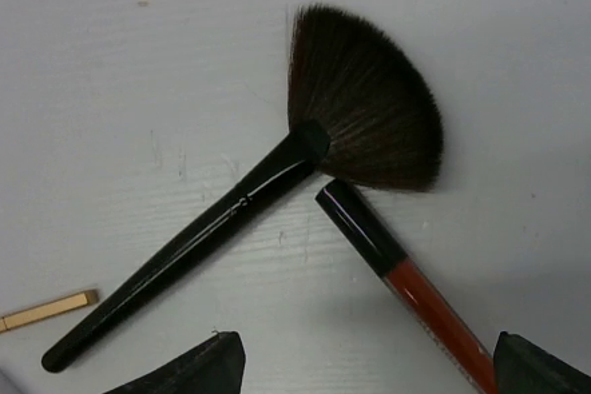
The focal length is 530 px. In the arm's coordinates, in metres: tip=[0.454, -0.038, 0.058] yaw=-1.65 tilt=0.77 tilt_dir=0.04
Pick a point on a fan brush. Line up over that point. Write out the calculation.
Fan brush: at (252, 207)
Going straight down, the gripper lands at: (383, 312)
Offset right in the picture ≈ -0.048 m
Offset up in the picture ≈ 0.040 m
Picture right, in the arm's axes = (cos(yaw), sin(yaw)) = (cos(-1.65), sin(-1.65)) = (-0.079, -0.997)
Picture up, in the arm's axes = (-sin(yaw), cos(yaw)) = (0.997, -0.079)
Move = offset right · picture right + offset up · picture up = -0.048 · (-0.079, -0.997) + 0.040 · (0.997, -0.079) = (0.044, 0.045) m
Target = tip + move = (0.454, -0.038) + (0.044, 0.045) = (0.498, 0.007) m
Distance to move = √(0.044² + 0.045²) = 0.063 m
Lined up before the move (within 0.02 m)? 0.063 ≥ 0.02, so no
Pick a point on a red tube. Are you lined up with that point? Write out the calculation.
Red tube: at (413, 297)
Going straight down, the gripper lands at: (383, 312)
Offset right in the picture ≈ 0.012 m
Offset up in the picture ≈ 0.008 m
Picture right, in the arm's axes = (cos(yaw), sin(yaw)) = (cos(-1.65), sin(-1.65)) = (-0.079, -0.997)
Picture up, in the arm's axes = (-sin(yaw), cos(yaw)) = (0.997, -0.079)
Move = offset right · picture right + offset up · picture up = 0.012 · (-0.079, -0.997) + 0.008 · (0.997, -0.079) = (0.007, -0.013) m
Target = tip + move = (0.454, -0.038) + (0.007, -0.013) = (0.461, -0.051) m
Distance to move = √(0.007² + (-0.013)²) = 0.015 m
Lined up (within 0.02 m)? 0.015 < 0.02, so yes
